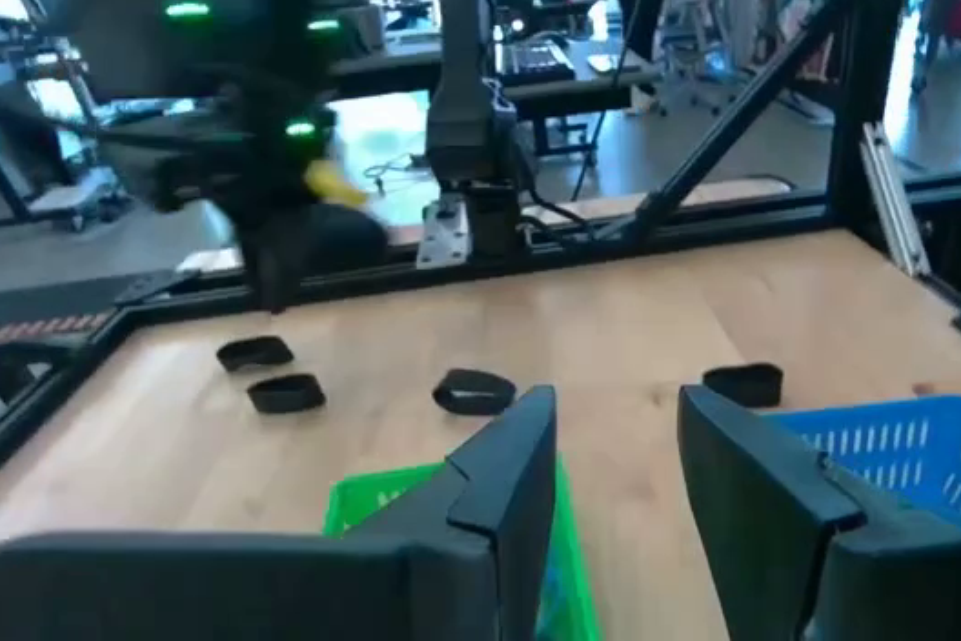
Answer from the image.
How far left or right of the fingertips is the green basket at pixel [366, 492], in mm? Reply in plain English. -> Roughly 108 mm to the left for the green basket at pixel [366, 492].
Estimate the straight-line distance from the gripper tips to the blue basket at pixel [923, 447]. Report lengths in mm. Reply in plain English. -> Around 268 mm to the blue basket at pixel [923, 447].
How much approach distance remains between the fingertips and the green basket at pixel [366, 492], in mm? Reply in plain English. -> Around 143 mm forward.
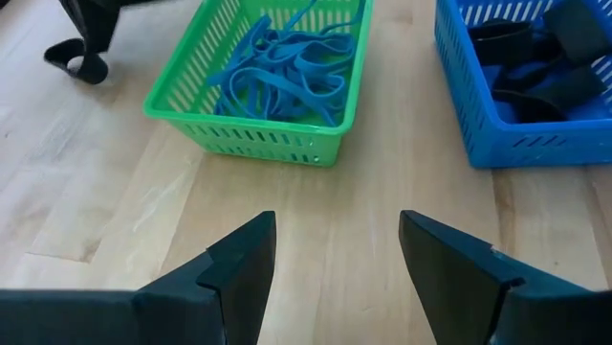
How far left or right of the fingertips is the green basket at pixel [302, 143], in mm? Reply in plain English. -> Roughly 13 mm to the left for the green basket at pixel [302, 143].
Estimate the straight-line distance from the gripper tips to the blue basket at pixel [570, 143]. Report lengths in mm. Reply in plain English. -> Around 127 mm to the blue basket at pixel [570, 143].
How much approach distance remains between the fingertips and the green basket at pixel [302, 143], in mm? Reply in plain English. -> Around 66 mm forward.
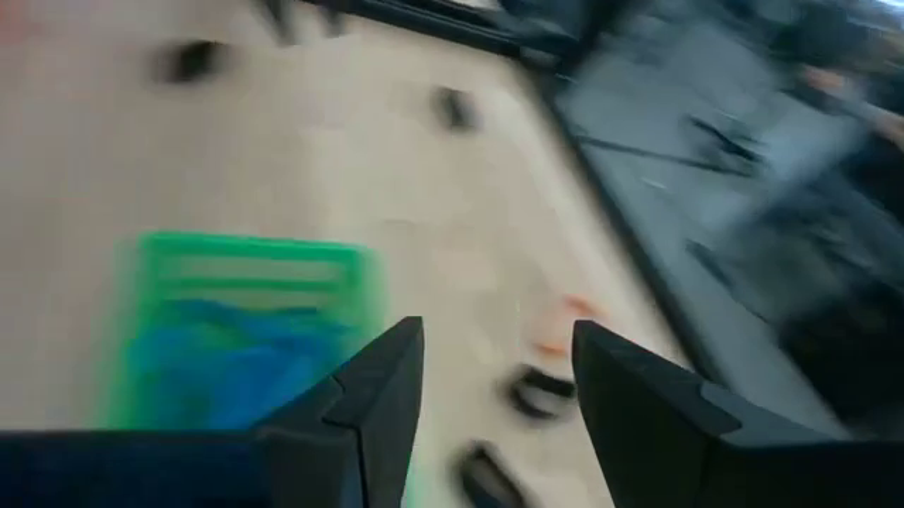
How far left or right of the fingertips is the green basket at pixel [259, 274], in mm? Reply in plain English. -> Roughly 114 mm to the left for the green basket at pixel [259, 274].
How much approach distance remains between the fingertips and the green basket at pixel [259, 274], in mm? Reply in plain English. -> Around 128 mm forward.
